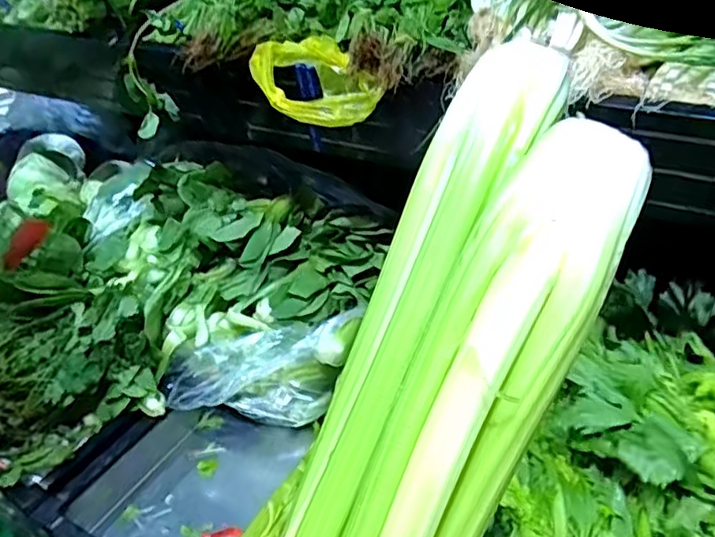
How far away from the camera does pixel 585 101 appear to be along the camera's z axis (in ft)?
1.83

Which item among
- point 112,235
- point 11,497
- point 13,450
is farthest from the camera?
point 112,235

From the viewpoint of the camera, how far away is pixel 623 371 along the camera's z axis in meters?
0.73

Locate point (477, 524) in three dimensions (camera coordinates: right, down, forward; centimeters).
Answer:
(3.8, 8.2, 19.9)

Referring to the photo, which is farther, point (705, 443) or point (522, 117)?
point (705, 443)

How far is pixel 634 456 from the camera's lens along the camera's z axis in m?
0.63

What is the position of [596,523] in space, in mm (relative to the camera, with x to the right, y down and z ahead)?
(256, 274, 669)

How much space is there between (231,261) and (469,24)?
47.9 centimetres

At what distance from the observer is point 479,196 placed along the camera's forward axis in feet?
0.67

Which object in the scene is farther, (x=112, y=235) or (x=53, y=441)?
(x=112, y=235)

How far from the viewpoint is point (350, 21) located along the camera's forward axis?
71.1cm

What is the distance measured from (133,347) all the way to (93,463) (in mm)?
170

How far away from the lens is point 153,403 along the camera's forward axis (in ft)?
2.82

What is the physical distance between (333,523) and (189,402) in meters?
0.67

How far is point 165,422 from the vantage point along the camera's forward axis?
865mm

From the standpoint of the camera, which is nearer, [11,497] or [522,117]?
[522,117]

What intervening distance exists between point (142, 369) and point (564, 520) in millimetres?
582

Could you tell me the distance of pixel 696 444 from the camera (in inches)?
24.05

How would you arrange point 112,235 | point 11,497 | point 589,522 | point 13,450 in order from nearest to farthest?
point 589,522
point 11,497
point 13,450
point 112,235

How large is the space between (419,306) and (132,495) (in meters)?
0.77

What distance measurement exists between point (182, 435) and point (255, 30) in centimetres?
56.6

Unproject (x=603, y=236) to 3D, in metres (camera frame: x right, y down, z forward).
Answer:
(0.074, -0.010, 0.187)

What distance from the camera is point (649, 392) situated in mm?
686
